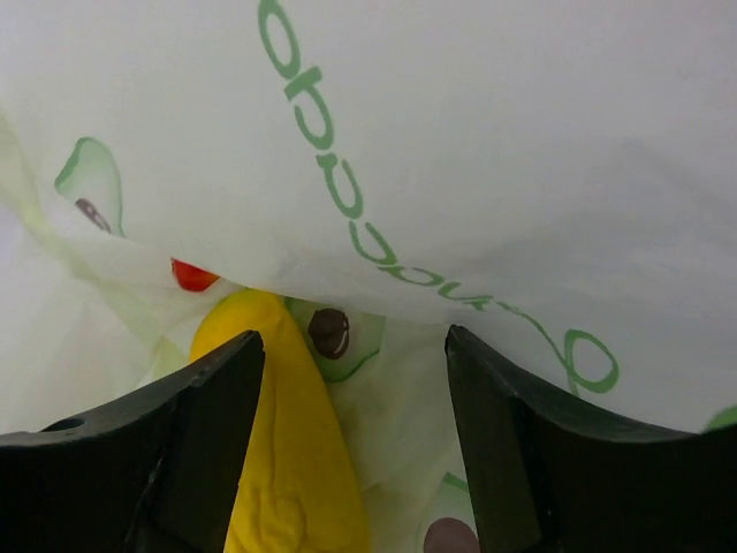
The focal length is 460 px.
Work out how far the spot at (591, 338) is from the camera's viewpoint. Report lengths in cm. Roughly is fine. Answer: Approximately 12 cm
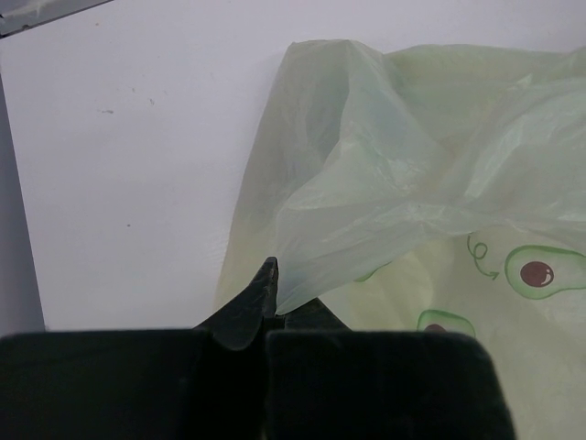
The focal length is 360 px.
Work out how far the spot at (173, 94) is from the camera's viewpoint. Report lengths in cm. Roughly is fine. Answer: Approximately 41 cm
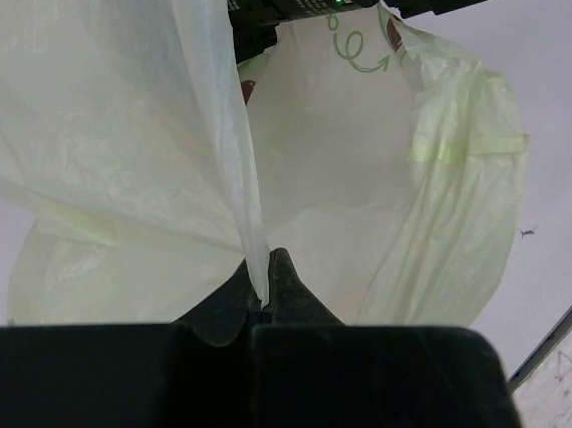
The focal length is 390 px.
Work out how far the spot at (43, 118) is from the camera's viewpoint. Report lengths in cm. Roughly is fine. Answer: Approximately 28 cm
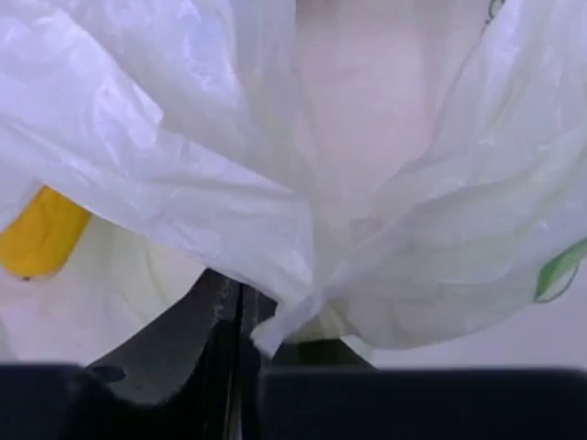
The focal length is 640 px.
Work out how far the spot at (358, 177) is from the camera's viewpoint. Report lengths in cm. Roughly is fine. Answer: Approximately 29 cm
